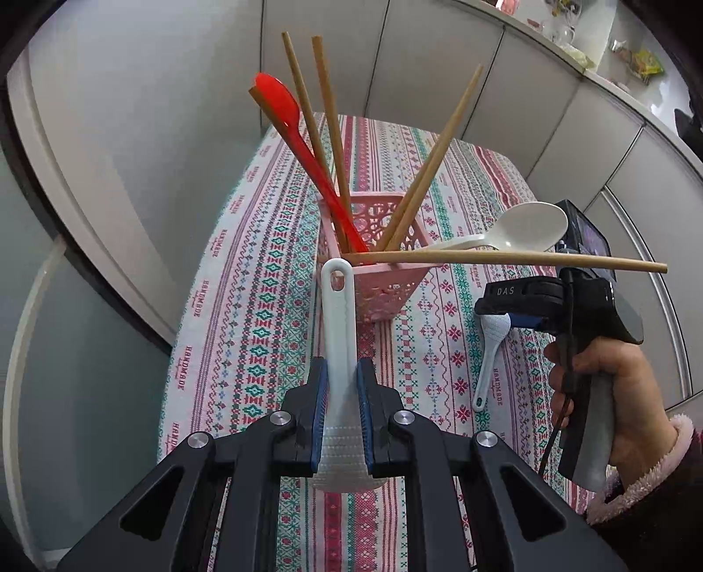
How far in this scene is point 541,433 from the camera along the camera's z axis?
0.222m

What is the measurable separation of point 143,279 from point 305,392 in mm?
253

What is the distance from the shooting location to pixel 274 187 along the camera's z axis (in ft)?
1.149

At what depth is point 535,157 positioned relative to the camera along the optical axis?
2.861 feet

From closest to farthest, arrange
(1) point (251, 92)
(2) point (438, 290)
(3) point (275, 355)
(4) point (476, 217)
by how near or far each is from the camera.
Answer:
(1) point (251, 92), (3) point (275, 355), (2) point (438, 290), (4) point (476, 217)

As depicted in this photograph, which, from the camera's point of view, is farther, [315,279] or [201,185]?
[201,185]

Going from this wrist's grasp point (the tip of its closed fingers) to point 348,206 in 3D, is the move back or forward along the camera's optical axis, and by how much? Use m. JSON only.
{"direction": "forward", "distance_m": 0.056}

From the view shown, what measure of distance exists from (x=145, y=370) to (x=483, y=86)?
48.24 inches

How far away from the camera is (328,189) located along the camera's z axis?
17.2 centimetres

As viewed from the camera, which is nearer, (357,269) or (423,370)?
(357,269)

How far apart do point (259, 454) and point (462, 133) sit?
1178 millimetres

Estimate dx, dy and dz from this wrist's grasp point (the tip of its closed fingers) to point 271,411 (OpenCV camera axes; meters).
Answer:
(-0.060, 0.061, 0.077)

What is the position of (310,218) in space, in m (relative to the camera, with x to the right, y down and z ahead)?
(-0.041, -0.097, 0.325)

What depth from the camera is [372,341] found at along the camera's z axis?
25.4 centimetres

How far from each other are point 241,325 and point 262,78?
0.207 m

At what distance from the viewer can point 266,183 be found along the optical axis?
1.157 ft

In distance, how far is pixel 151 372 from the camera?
27.9 centimetres

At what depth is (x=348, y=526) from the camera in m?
0.164

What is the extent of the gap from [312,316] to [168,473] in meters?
0.211

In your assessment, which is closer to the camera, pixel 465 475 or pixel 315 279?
pixel 465 475

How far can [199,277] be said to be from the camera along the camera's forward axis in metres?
0.257

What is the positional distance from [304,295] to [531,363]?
0.926 ft

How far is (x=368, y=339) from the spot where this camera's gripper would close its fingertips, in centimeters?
12.6

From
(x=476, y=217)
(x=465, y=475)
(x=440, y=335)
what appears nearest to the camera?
(x=465, y=475)

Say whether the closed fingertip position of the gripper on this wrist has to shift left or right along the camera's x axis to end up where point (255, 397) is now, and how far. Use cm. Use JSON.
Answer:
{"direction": "left", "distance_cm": 7.5}

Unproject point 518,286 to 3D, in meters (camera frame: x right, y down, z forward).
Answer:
(0.138, -0.008, 0.181)

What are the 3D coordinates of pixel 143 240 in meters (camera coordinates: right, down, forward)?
(-0.215, -0.061, 0.229)
